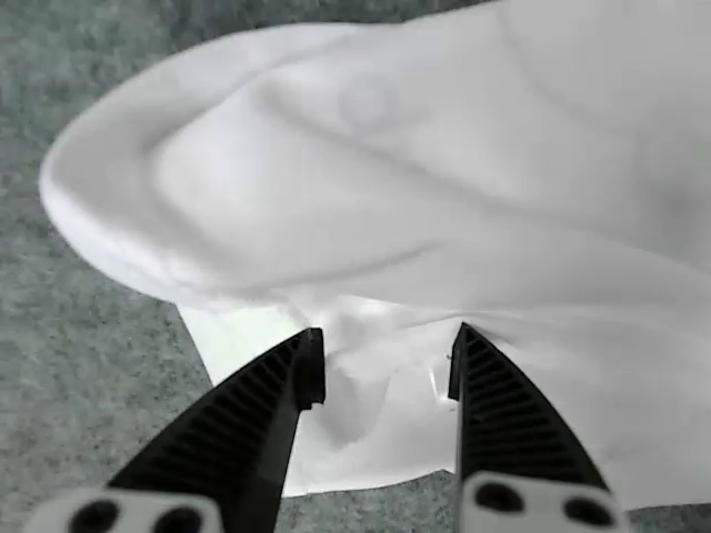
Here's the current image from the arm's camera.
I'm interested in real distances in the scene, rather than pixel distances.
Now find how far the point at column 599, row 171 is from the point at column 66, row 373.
6.1 inches.

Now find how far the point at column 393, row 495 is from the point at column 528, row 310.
3.0 inches.

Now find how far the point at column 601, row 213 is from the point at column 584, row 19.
1.8 inches.

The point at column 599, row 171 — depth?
4.8 inches.

